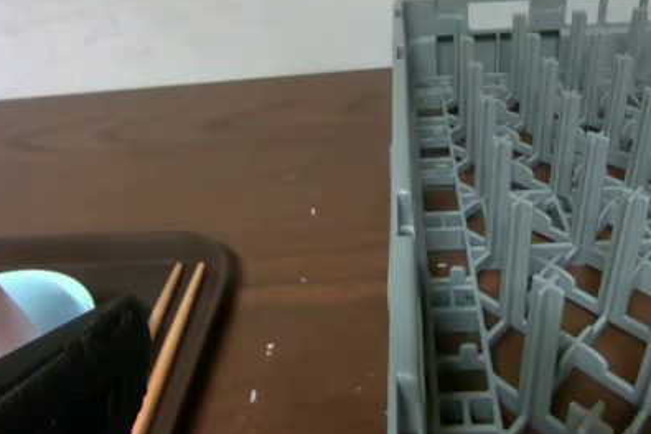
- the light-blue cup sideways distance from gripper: Left 17.9 cm.
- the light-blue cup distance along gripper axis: 14.3 cm.
